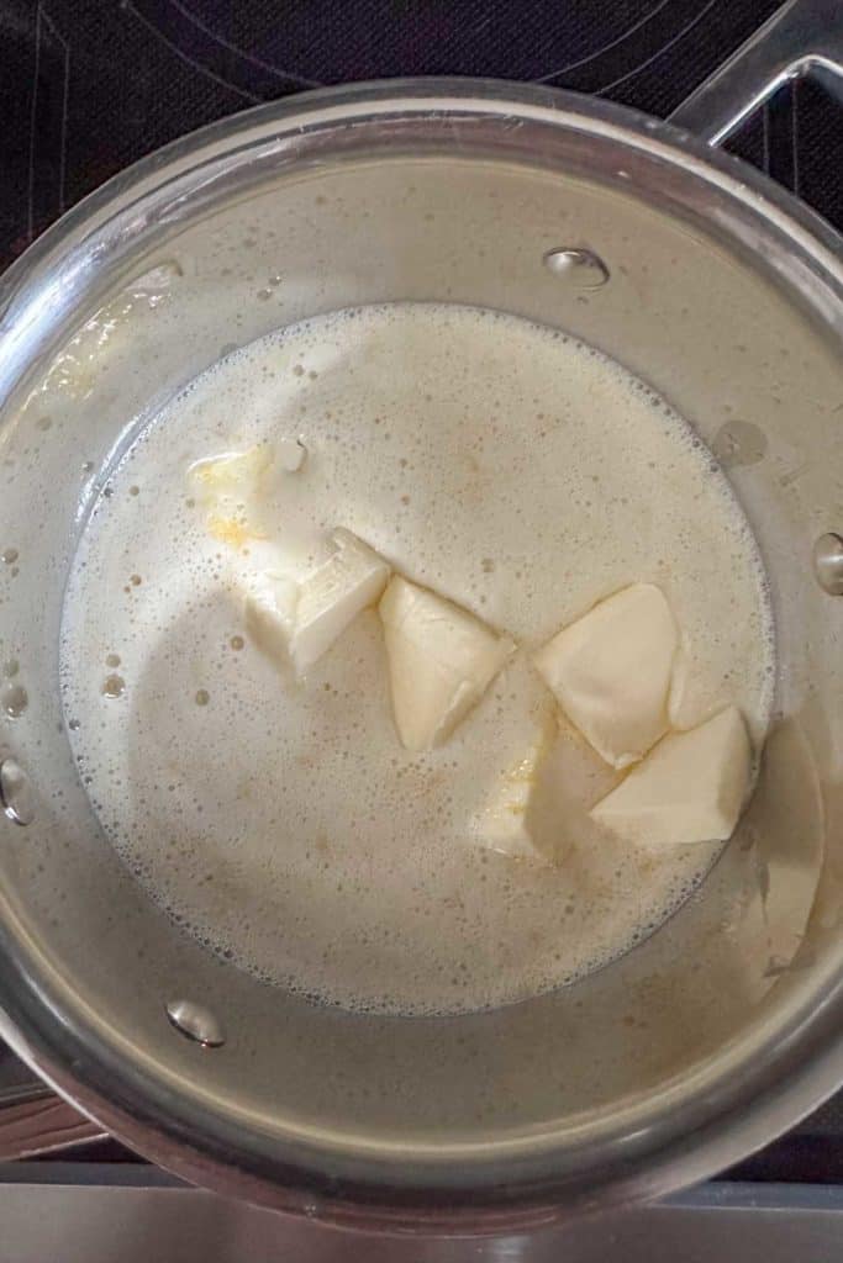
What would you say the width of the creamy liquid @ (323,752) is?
0.177 metres

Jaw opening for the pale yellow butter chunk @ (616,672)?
0.033 metres

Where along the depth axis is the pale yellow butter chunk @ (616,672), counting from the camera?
0.450 metres

